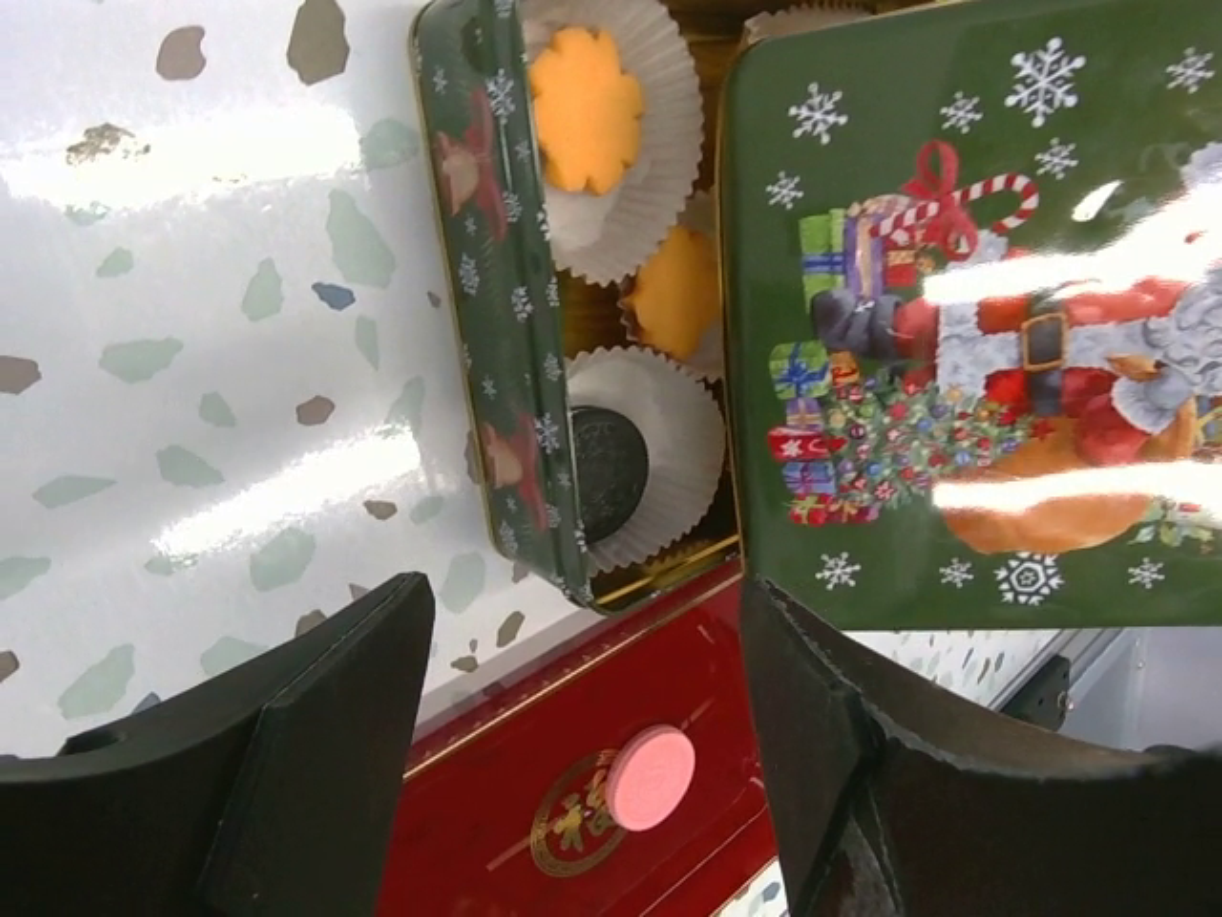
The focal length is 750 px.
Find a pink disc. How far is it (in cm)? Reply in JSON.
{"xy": [655, 765], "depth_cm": 30.8}
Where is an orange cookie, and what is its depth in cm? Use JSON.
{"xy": [587, 104], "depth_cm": 21.0}
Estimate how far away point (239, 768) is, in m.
0.072
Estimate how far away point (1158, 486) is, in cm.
19.6
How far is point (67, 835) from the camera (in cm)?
4.9
